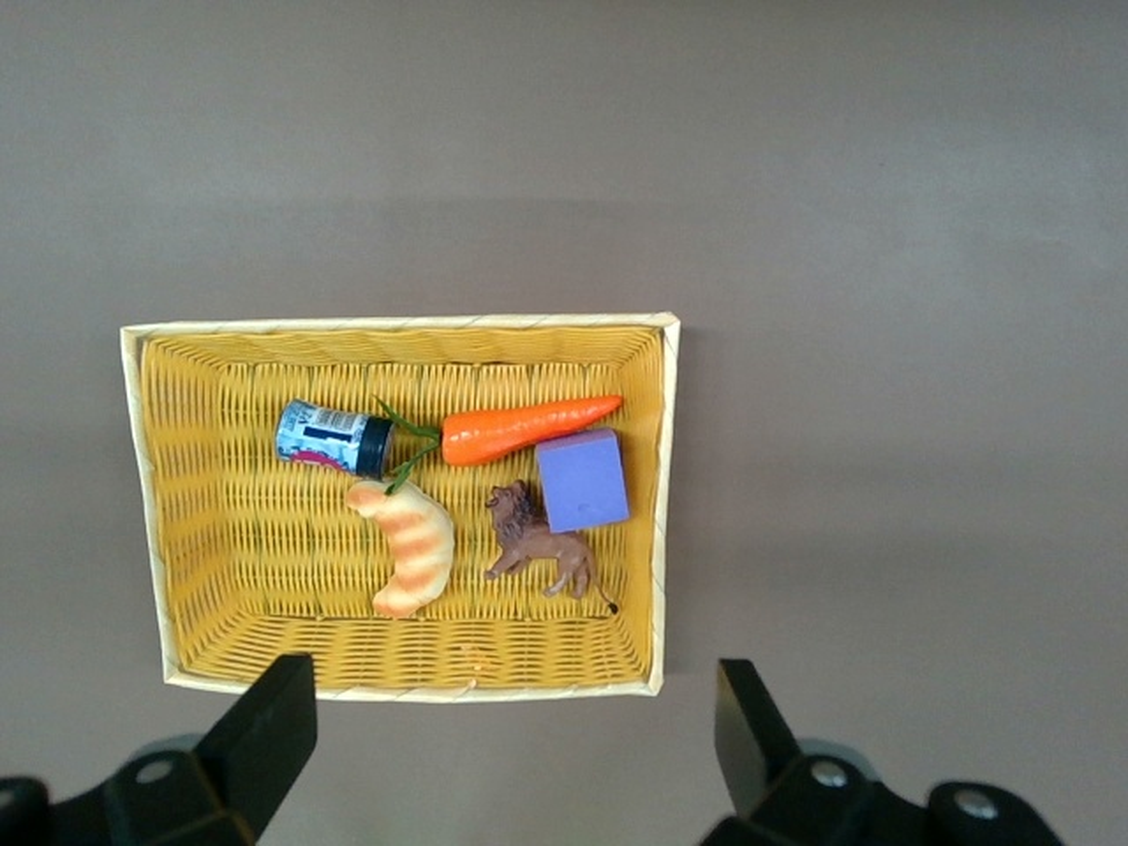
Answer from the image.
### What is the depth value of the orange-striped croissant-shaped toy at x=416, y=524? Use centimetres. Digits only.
52.6

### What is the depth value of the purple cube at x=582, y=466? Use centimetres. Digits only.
49.5

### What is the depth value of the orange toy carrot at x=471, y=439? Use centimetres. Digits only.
51.7

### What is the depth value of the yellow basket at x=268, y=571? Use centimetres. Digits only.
57.0

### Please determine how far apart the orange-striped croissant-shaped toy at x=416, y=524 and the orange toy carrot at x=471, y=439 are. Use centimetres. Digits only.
7.9

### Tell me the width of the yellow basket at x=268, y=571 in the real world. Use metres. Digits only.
0.384

